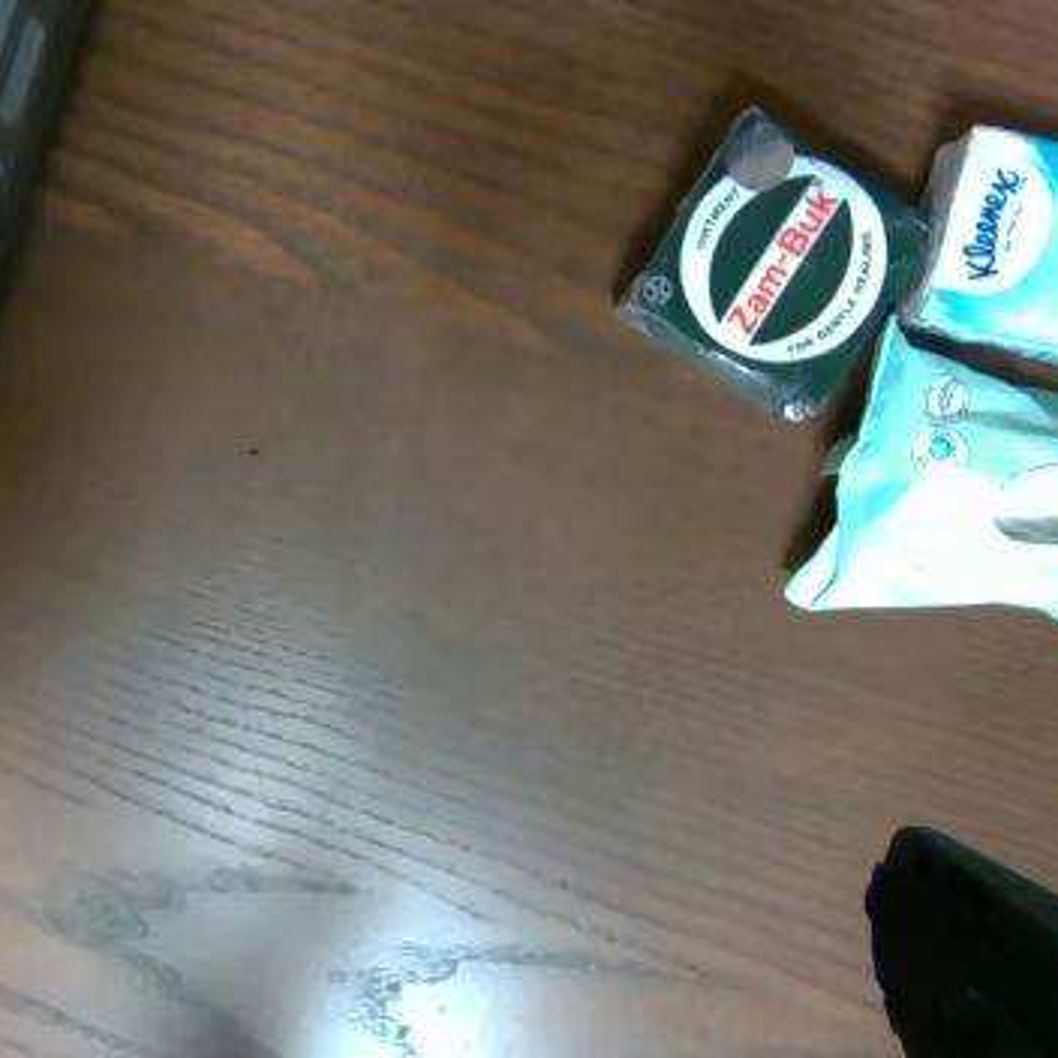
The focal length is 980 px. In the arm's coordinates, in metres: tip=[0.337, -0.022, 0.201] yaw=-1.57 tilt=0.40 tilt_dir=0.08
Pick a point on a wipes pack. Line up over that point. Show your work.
Wipes pack: at (1044, 500)
Spot straight below the gripper: (406, 610)
Offset right in the image ≈ 0.171 m
Offset up in the image ≈ 0.037 m
Image right, in the arm's axes = (cos(yaw), sin(yaw)) = (cos(-1.57), sin(-1.57)) = (0.001, -1.000)
Image up, in the arm's axes = (-sin(yaw), cos(yaw)) = (1.000, 0.001)
Move = offset right * image right + offset up * image up = 0.171 * (0.001, -1.000) + 0.037 * (1.000, 0.001) = (0.037, -0.171) m
Goal = tip + move = (0.337, -0.022) + (0.037, -0.171) = (0.374, -0.193) m
Length of the move = sqrt(0.037^2 + (-0.171)^2) = 0.175 m
Lined up before moving (within 0.02 m)? 0.175 >= 0.02, so no
